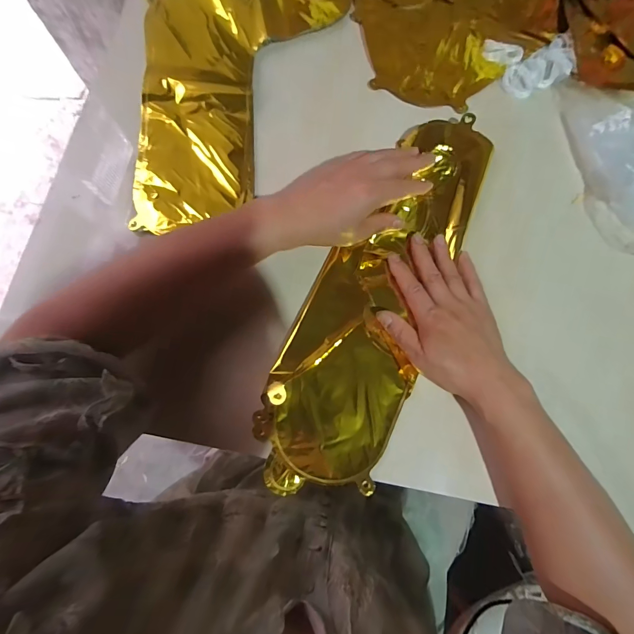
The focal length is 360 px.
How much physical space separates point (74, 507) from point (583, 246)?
1.711 ft

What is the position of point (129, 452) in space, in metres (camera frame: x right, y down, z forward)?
(-0.603, 0.437, 1.148)

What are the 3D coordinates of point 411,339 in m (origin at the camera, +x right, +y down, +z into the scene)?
(0.092, 0.022, 0.346)

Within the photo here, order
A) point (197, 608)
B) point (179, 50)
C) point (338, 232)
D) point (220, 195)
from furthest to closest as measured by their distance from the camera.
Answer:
point (179, 50) → point (220, 195) → point (338, 232) → point (197, 608)

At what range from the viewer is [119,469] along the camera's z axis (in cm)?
111.8

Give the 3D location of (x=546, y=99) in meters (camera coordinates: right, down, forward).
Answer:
(0.280, -0.266, 0.435)

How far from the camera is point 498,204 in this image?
39.9cm

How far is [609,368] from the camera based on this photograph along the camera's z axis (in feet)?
1.207

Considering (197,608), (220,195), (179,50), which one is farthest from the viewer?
(179,50)

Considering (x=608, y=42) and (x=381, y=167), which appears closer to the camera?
(x=381, y=167)

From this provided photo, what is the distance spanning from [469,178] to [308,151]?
18.4 cm

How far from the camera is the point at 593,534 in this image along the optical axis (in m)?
0.282

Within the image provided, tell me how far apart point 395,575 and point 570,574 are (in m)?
0.183

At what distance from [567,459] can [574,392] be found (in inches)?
3.52

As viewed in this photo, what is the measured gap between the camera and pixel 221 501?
0.337 m

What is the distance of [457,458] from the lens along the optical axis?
342 mm

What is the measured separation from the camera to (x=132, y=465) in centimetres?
113.5

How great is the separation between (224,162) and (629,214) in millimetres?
454

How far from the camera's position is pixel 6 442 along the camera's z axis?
20.2 cm

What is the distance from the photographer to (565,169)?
416mm

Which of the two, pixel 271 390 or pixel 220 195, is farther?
pixel 220 195

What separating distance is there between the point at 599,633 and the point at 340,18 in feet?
2.161

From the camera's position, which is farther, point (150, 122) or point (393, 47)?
point (393, 47)
